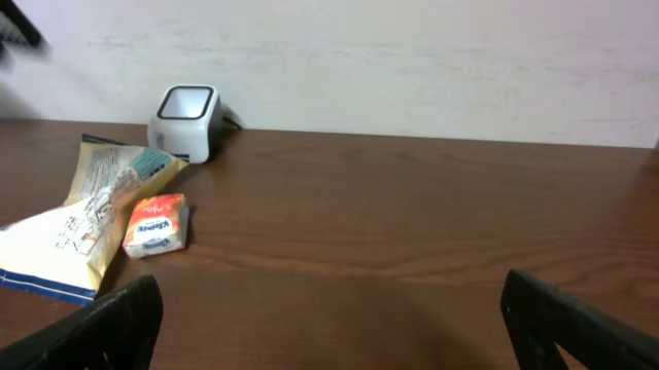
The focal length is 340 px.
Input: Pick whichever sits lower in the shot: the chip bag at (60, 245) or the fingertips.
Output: The fingertips.
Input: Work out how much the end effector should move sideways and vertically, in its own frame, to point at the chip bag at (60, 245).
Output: Left 22.7 centimeters, down 9.3 centimeters.
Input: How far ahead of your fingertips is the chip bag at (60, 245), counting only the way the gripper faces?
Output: 16.1 centimeters.
